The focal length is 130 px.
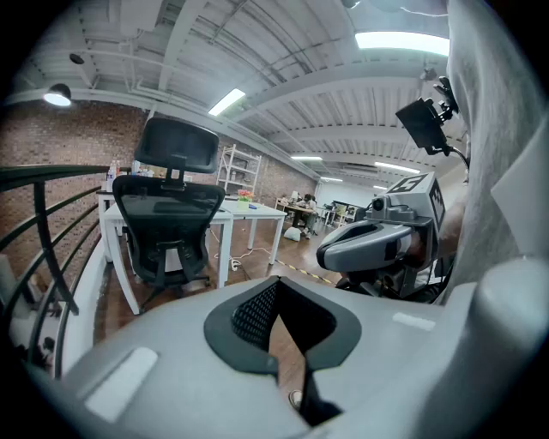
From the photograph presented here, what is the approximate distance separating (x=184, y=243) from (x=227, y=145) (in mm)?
3575

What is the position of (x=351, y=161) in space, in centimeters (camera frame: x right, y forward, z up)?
(250.6, 374.2, 184.5)

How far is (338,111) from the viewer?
6.572ft

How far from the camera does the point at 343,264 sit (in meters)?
0.105

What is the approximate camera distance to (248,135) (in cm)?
357.4

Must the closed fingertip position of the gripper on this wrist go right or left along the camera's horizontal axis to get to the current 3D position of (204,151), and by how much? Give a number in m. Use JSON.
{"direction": "left", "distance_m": 0.302}

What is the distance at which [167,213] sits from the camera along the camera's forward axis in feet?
1.645

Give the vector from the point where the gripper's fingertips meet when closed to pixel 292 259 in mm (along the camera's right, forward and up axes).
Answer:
(276, 1930, -635)

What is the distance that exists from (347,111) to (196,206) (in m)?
3.020

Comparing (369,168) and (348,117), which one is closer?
(348,117)

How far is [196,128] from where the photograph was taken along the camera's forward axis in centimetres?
40.1

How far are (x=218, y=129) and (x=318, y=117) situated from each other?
2.576 metres

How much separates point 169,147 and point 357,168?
5.338 metres

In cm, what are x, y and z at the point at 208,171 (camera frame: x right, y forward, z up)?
(-28.9, 51.1, 19.7)

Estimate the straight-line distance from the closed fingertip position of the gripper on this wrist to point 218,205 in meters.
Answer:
0.651

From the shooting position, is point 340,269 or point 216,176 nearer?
point 340,269

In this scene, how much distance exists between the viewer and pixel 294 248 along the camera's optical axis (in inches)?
98.23

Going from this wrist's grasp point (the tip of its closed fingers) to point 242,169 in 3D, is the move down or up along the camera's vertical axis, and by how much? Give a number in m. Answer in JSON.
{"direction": "up", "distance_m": 1.420}

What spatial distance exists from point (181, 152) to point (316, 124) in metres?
3.430

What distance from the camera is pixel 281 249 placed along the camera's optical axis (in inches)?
90.10

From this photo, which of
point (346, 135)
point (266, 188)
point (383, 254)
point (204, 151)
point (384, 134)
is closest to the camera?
point (383, 254)

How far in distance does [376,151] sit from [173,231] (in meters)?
4.663

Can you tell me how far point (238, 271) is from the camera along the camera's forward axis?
1.429 metres

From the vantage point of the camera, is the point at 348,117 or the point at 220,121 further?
the point at 220,121

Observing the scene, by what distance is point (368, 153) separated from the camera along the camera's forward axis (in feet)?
10.844

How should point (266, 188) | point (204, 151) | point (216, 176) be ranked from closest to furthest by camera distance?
1. point (204, 151)
2. point (216, 176)
3. point (266, 188)

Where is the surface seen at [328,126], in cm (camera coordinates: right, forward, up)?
(130.2, 264.7, 221.7)
